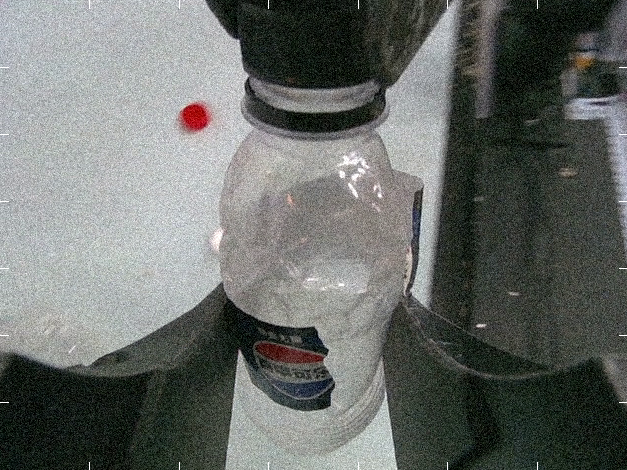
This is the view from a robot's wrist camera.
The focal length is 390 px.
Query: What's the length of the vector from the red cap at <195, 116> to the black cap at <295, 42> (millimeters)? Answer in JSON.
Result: {"estimate_mm": 390}
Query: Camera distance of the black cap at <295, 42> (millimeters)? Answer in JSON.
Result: {"estimate_mm": 71}
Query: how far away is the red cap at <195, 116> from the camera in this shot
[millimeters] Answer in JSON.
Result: {"estimate_mm": 428}
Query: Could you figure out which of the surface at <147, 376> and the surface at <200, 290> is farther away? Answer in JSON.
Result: {"estimate": "surface at <200, 290>"}
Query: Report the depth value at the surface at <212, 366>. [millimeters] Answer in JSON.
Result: {"estimate_mm": 98}
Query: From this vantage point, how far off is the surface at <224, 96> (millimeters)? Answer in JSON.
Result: {"estimate_mm": 452}
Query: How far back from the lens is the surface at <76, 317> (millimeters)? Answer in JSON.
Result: {"estimate_mm": 340}
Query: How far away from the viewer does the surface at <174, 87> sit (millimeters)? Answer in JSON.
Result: {"estimate_mm": 471}
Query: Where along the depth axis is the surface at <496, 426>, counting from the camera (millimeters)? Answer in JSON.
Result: {"estimate_mm": 56}
